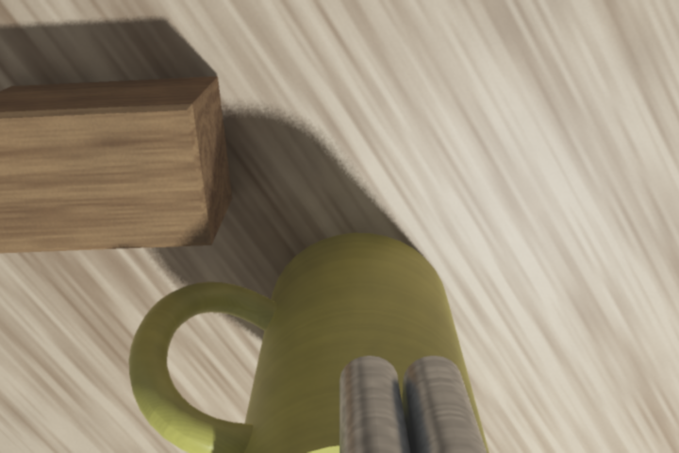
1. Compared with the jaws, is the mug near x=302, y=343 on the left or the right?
left
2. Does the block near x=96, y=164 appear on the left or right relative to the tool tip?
left
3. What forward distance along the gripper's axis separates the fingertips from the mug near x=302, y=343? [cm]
around 7.7cm
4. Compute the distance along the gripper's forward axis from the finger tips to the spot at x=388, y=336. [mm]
around 75mm
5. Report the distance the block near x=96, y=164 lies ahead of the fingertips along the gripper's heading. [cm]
around 10.0cm
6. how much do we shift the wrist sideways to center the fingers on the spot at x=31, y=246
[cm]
left 9.9cm
